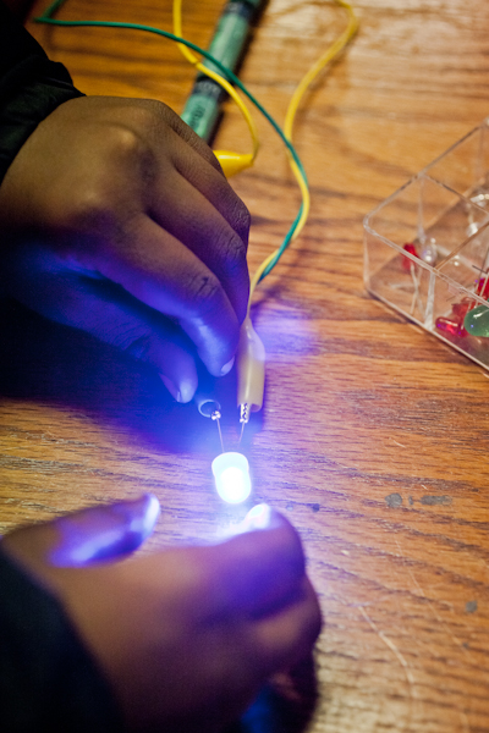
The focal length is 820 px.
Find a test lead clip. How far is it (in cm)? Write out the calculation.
Position in the image: (250, 371)
Edge pixels: (241, 434), (248, 315)
Size in pixels = √((248 - 241)² + (434 - 315)²) = 119 px
Actual size ≈ 3.3 cm
Depth = focal length · actual size / size in pixels = 820 · 3.3 / 119 = 22.7 cm
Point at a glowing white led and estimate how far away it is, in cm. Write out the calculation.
Position in the image: (232, 477)
Edge pixels: (226, 453), (237, 502)
Size in pixels = √((237 - 226)² + (502 - 453)²) = 50 px
Actual size ≈ 1.3 cm
Depth = focal length · actual size / size in pixels = 820 · 1.3 / 50 = 21.3 cm
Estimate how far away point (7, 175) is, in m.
0.224
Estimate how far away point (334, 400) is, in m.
0.231
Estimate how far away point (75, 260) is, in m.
0.214
